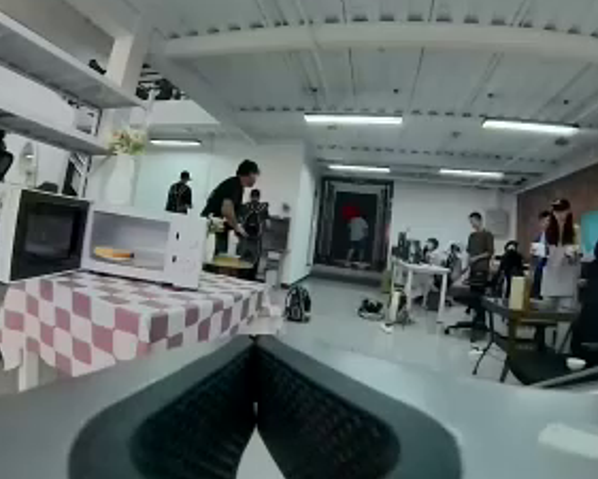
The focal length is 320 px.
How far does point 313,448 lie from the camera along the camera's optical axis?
0.09 meters

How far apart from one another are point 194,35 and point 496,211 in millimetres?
6001

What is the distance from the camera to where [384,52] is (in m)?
2.87

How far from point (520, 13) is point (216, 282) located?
3049mm

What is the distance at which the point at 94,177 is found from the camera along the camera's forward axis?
236.3 centimetres

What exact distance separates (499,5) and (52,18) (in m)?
5.19

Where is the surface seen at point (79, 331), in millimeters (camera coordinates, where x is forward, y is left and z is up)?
(752, 575, -267)

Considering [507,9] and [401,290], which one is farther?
[401,290]

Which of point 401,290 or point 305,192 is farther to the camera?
point 305,192

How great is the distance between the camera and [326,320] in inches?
159.73

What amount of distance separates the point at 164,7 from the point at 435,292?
17.790ft

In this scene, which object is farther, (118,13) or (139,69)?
(139,69)

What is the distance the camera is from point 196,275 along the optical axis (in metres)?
1.03

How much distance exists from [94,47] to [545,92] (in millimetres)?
6117

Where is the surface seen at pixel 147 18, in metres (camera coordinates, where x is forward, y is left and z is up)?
(2.494, 1.479, 2.171)

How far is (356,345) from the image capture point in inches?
131.07

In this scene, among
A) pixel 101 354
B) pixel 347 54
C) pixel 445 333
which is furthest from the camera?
pixel 445 333

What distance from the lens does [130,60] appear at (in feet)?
8.02

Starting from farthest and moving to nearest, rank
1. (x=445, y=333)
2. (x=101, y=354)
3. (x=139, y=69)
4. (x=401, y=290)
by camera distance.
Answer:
(x=401, y=290), (x=445, y=333), (x=139, y=69), (x=101, y=354)

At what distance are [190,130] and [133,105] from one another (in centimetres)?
322.4

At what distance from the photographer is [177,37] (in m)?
2.84

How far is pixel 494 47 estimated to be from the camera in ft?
7.50

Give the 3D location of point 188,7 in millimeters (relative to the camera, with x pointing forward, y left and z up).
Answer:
(2341, 982, 2099)
